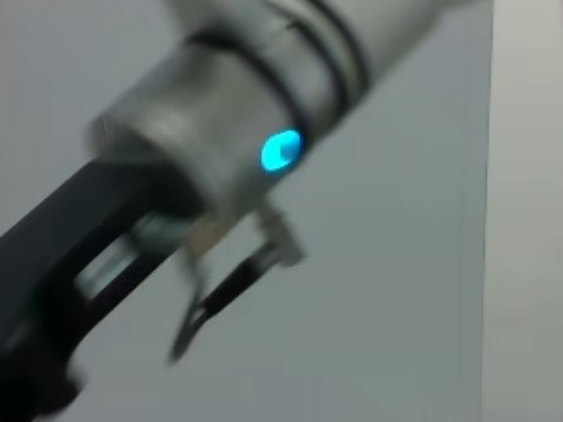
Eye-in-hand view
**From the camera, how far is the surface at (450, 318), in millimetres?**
794mm

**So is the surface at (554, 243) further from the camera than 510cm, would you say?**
No

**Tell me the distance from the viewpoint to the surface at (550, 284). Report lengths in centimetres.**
261.1cm

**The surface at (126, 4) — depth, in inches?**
33.0in

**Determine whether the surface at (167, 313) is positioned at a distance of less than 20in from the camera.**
No

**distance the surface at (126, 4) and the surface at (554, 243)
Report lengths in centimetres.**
193.1cm

